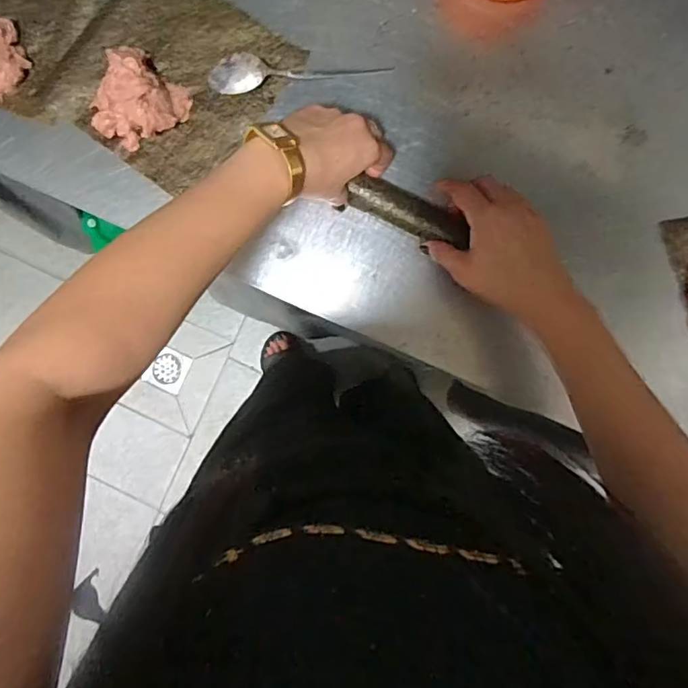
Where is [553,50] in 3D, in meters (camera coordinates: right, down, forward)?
(0.193, -0.273, 0.490)

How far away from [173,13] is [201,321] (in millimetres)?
892

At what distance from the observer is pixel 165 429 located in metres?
1.308

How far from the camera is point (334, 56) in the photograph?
0.479 metres

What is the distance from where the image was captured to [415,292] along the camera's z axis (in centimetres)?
49.6

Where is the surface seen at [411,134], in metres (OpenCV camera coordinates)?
(0.062, -0.196, 0.488)

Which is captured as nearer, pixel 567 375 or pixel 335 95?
pixel 567 375

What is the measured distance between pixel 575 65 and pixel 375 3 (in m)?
0.193

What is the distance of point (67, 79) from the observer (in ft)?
1.501

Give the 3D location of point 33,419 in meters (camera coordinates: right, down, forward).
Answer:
(-0.131, 0.032, 0.218)

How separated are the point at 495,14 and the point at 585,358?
13.04 inches

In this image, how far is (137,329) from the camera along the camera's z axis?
0.277 m

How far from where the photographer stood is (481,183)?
44.8 centimetres

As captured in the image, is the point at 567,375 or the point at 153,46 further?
the point at 153,46

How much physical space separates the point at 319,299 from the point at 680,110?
357mm

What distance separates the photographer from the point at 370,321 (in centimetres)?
50.1

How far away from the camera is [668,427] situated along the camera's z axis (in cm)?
38.3

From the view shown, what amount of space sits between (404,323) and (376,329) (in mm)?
25

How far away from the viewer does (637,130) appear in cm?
49.1

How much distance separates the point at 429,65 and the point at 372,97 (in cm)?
6.3

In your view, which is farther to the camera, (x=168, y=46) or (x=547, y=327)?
(x=168, y=46)

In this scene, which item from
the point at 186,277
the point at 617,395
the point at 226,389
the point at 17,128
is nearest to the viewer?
the point at 186,277

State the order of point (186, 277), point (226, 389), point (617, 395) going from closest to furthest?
1. point (186, 277)
2. point (617, 395)
3. point (226, 389)
